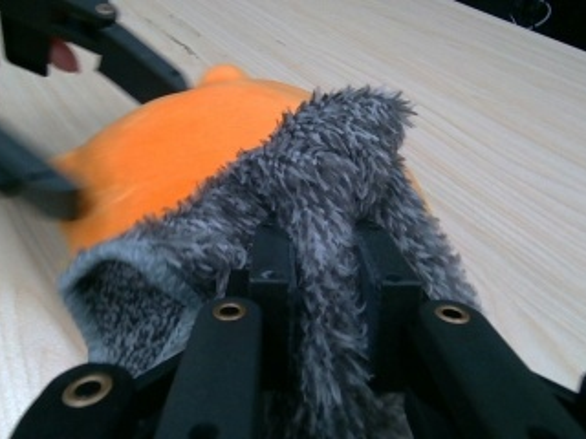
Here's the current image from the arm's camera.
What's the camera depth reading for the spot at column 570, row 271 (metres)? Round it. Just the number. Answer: 0.22
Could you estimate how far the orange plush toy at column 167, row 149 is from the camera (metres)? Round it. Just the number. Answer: 0.12
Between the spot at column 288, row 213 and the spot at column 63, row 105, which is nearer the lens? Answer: spot at column 288, row 213
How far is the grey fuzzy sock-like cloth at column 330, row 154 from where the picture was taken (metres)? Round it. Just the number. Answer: 0.09
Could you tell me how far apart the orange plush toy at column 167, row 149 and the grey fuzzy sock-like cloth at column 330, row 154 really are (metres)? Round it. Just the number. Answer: 0.05
